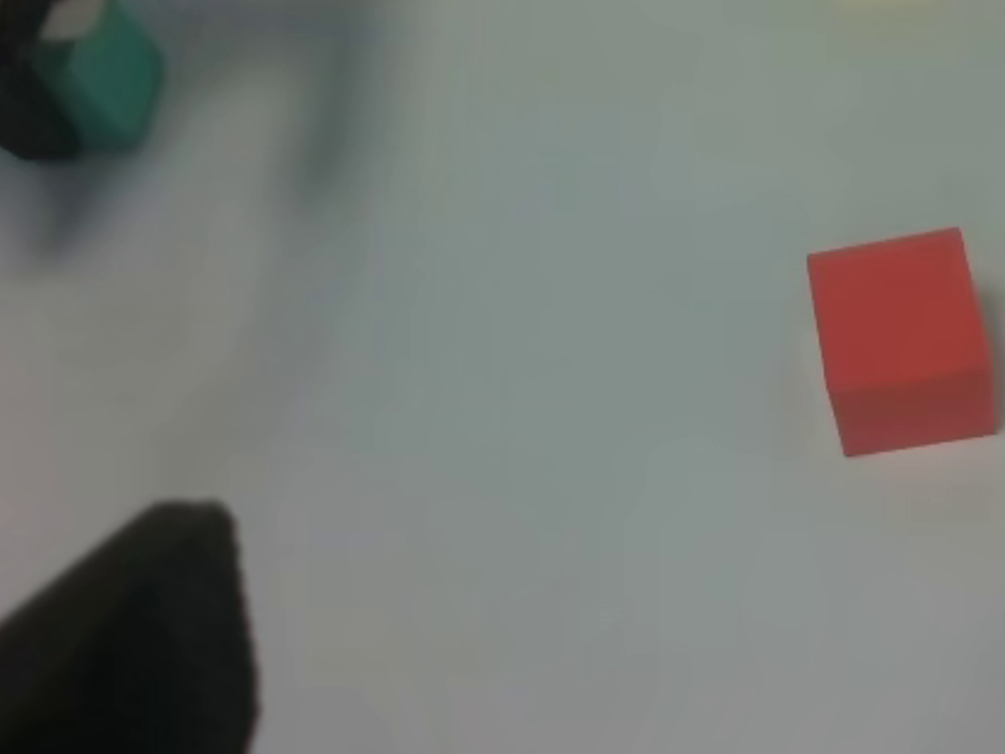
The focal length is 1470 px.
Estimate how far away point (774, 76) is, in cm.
47.0
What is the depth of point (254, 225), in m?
0.462
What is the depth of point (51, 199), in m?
0.481
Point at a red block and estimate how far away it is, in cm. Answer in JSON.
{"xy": [899, 322], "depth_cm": 36.8}
